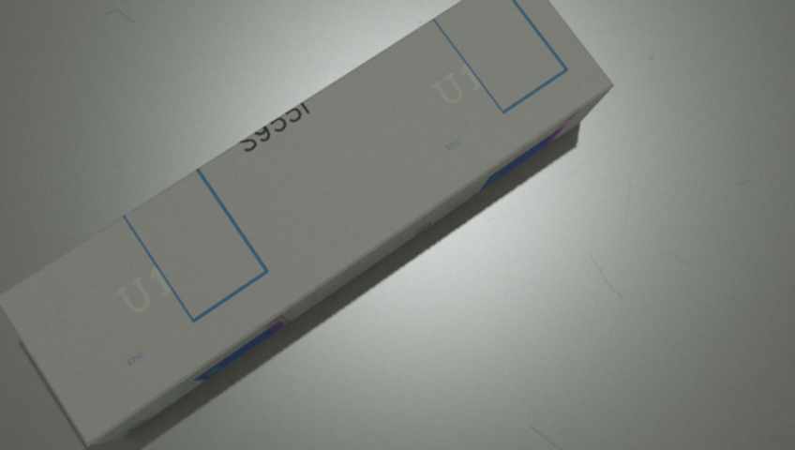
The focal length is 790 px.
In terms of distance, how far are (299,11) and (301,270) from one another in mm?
104

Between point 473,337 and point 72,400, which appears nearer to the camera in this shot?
point 72,400

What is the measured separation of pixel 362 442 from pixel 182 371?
0.066 meters

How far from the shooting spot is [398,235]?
23.7 cm

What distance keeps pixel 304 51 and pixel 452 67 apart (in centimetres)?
6.3

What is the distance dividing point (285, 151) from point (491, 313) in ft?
0.290

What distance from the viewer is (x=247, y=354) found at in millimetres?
256

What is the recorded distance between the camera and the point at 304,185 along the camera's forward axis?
9.10 inches

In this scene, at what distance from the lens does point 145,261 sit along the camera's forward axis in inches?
8.82

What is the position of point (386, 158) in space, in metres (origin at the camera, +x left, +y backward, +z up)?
(0.003, -0.234, 0.020)

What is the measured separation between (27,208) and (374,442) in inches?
5.44

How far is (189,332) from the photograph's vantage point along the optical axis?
0.221 m

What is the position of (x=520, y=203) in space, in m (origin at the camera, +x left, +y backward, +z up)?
(-0.043, -0.272, 0.007)

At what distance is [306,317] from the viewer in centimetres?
26.0

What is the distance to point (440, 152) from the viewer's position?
236 mm

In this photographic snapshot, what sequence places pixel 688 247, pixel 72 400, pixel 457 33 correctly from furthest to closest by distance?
1. pixel 688 247
2. pixel 457 33
3. pixel 72 400

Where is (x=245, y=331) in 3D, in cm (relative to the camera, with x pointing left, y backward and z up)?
(4.3, -22.2, -3.0)

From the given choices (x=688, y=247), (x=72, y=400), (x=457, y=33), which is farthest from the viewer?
(x=688, y=247)

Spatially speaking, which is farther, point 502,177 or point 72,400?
point 502,177

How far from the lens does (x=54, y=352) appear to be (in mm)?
218

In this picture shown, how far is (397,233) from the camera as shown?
0.757ft

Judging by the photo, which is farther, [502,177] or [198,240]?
[502,177]

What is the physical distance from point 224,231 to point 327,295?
0.047m
